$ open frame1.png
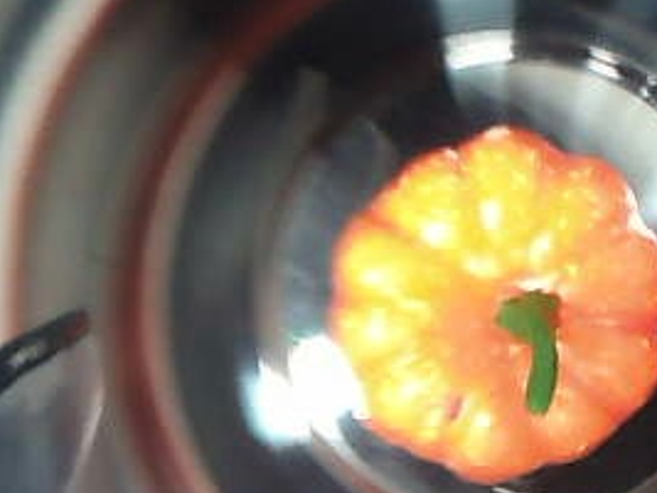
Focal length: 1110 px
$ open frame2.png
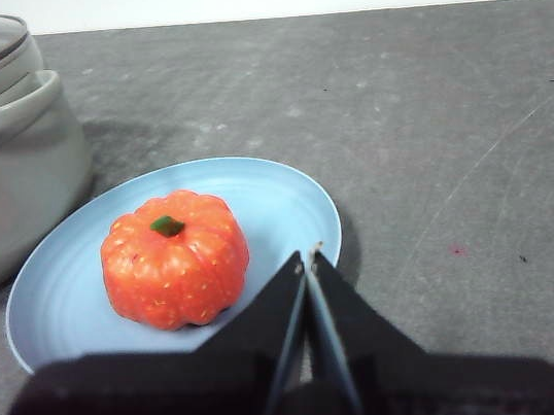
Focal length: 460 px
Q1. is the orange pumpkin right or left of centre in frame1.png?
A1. right

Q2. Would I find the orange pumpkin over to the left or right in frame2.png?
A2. left

